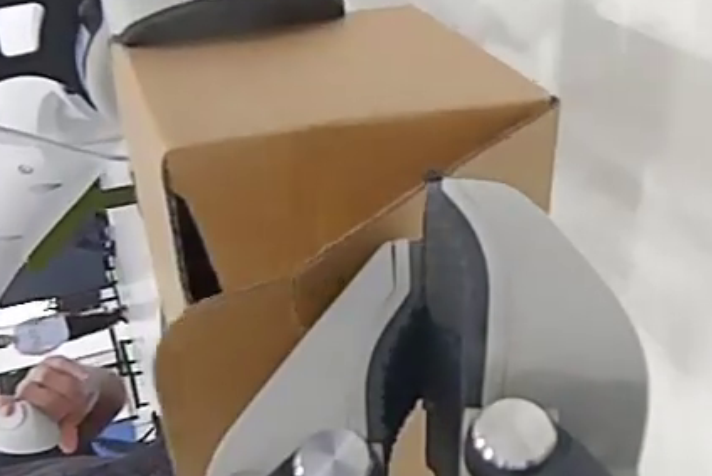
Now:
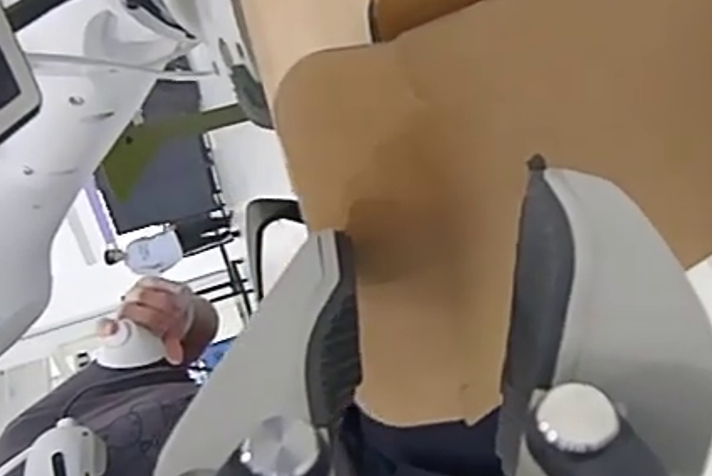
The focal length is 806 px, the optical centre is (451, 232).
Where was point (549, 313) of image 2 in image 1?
moved
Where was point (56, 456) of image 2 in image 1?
out of view
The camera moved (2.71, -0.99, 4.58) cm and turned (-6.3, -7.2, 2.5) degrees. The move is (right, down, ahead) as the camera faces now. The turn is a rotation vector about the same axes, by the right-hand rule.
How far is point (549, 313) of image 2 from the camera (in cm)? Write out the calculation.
Match in image 1: it moved, so can't triangulate
Depth ≈ 10.2 cm
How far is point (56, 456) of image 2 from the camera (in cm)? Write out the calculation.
Match in image 1: out of view, so can't triangulate
Depth ≈ 81.5 cm
